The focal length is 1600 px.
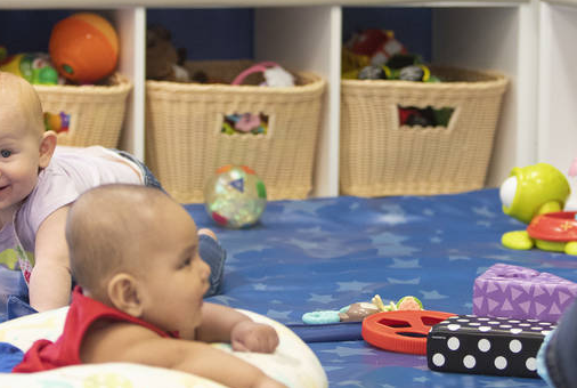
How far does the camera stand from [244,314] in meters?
1.76

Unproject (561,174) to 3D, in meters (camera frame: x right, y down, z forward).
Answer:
(0.52, -0.04, 3.02)

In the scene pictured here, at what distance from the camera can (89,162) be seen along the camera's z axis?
2.23 meters

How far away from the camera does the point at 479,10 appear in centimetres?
359

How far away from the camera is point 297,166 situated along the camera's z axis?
10.9 ft

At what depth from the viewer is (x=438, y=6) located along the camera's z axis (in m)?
3.47

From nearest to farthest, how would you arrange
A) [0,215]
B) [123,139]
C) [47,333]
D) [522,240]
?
[47,333], [0,215], [522,240], [123,139]

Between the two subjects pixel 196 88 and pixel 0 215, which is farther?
pixel 196 88

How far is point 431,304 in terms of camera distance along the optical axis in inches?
92.3

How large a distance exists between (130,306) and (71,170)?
61cm

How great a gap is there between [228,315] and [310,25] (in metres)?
1.77

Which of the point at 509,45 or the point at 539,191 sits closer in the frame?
the point at 539,191

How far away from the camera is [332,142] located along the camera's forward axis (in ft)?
10.9

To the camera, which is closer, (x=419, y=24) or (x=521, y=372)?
(x=521, y=372)

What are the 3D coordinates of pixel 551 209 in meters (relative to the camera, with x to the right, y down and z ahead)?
(0.48, 0.03, 2.91)

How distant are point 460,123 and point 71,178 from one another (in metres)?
1.38

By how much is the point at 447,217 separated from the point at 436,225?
10 cm

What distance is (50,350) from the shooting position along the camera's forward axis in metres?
1.63

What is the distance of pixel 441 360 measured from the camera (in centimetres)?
197

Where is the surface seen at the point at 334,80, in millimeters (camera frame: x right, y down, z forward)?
(96, -236, 3319)

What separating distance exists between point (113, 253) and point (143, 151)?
163cm

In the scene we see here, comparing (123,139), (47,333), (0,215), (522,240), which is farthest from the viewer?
(123,139)

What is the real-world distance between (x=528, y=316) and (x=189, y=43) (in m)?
1.67
